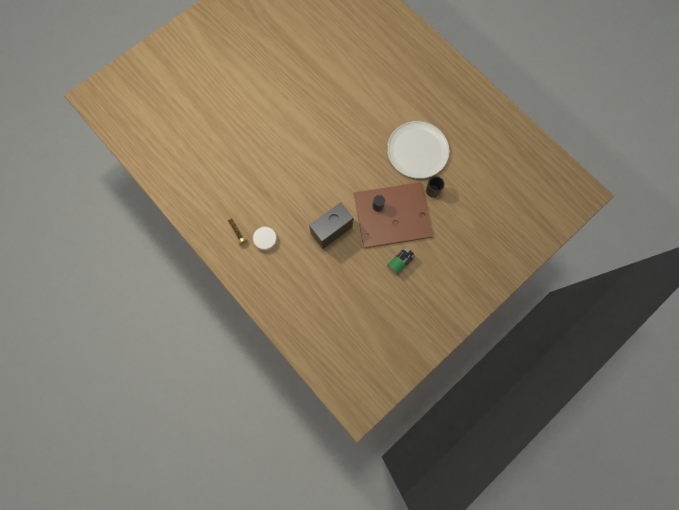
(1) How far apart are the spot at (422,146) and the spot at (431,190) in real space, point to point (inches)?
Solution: 5
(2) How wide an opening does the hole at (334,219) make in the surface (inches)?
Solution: 1
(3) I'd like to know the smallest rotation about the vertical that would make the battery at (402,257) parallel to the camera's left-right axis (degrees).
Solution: 45
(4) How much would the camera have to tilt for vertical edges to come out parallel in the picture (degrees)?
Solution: 76
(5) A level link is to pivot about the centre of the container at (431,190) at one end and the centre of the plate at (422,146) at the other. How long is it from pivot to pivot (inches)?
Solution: 4
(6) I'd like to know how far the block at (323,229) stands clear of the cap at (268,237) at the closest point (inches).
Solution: 3
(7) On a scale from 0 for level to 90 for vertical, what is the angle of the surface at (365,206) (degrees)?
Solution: 0
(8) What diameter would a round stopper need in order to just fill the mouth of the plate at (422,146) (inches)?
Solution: 6
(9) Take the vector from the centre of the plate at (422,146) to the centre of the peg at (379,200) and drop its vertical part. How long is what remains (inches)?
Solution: 7
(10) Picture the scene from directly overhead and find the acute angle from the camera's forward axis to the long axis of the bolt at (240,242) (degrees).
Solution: 34
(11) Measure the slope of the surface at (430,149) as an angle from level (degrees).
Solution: 0
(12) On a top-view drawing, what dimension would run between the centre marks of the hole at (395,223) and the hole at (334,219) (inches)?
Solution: 6
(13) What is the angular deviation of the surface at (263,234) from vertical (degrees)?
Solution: 90
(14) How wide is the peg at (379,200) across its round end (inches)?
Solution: 1
